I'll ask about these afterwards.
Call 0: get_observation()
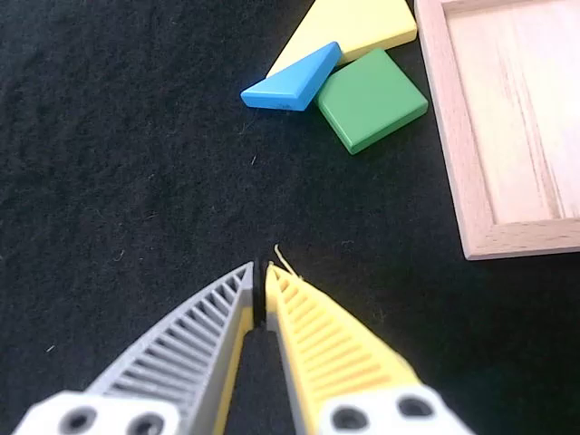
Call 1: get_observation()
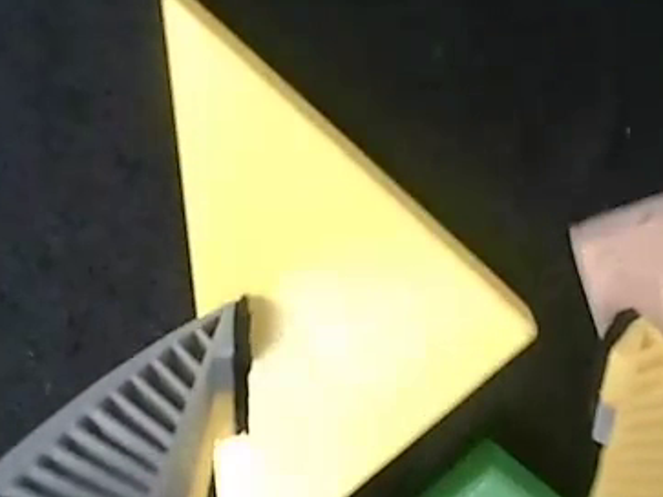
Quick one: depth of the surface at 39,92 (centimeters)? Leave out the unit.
11.9
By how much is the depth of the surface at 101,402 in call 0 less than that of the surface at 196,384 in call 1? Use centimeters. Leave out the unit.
3.2
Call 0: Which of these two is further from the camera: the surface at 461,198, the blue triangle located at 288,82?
blue triangle located at 288,82
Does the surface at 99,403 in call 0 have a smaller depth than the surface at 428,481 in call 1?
Yes.
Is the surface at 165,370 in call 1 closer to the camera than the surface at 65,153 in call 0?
Yes.
